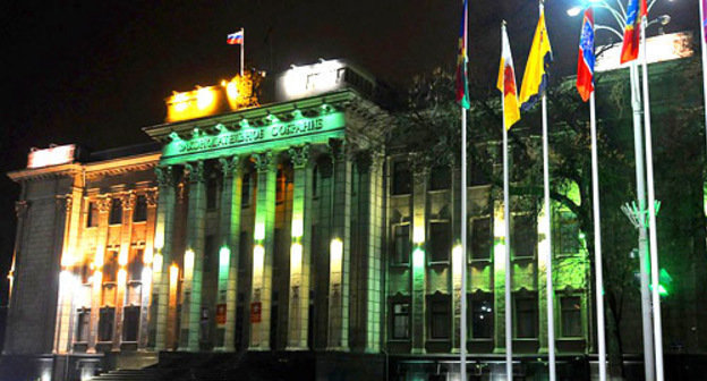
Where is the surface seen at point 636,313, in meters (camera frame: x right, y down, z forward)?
(12.90, 5.61, 37.91)

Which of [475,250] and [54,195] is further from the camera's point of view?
[54,195]

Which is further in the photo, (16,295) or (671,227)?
(16,295)

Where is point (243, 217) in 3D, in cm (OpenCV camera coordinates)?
(-679, 164, 5103)

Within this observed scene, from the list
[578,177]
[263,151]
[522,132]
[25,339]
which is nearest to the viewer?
[578,177]

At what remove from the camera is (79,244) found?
60219 mm

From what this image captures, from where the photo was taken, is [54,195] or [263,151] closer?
[263,151]

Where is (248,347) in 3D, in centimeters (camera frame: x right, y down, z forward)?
(-593, 889, 4703)

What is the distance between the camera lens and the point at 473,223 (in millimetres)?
44750

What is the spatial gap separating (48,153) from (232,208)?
74.4ft

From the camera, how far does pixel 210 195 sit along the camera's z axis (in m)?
53.7

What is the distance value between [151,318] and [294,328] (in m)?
10.7

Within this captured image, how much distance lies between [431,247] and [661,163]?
16.0 metres

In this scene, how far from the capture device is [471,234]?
147 ft

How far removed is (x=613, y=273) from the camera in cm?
3234

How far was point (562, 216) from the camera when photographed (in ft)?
134

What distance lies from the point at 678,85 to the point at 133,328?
3734cm

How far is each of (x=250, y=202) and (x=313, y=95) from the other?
8.68 m

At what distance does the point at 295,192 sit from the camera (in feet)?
151

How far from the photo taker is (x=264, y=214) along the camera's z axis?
46875mm

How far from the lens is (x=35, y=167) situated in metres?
63.1

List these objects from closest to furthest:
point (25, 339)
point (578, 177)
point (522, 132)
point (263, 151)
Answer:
1. point (578, 177)
2. point (522, 132)
3. point (263, 151)
4. point (25, 339)

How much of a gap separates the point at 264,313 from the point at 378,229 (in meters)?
7.85
